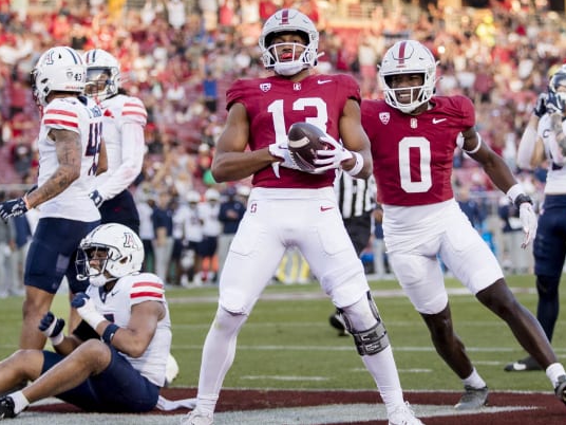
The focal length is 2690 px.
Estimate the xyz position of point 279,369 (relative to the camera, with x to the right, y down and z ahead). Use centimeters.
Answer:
(-3, 106, 1825)

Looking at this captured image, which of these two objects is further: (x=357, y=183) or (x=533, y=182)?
(x=533, y=182)

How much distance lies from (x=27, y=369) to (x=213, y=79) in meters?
40.6

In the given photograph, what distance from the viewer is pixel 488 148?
13.6 metres

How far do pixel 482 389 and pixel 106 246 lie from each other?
1994 millimetres

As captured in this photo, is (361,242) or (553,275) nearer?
(553,275)

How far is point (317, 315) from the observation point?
2852 centimetres

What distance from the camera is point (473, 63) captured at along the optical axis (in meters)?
62.0

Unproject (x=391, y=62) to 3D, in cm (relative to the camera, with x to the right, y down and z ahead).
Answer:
(53, -73, 1313)

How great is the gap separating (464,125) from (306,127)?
111 inches

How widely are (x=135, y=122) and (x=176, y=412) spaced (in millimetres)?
3771

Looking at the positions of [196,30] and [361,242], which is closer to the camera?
[361,242]

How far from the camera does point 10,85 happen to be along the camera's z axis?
47507 mm

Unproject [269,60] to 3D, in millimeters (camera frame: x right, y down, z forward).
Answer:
(-57, -651, 11586)

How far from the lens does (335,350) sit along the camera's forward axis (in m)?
20.9

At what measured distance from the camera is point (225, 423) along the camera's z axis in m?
12.2

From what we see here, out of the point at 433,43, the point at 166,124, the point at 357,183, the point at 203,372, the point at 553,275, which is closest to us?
the point at 203,372

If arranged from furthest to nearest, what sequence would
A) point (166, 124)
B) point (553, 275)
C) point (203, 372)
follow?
point (166, 124) → point (553, 275) → point (203, 372)

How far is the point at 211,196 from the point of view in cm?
4496

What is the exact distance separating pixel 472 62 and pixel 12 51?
16.1 m

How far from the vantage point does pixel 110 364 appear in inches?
496

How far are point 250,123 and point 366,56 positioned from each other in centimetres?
4817

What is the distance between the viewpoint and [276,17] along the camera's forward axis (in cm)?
1165
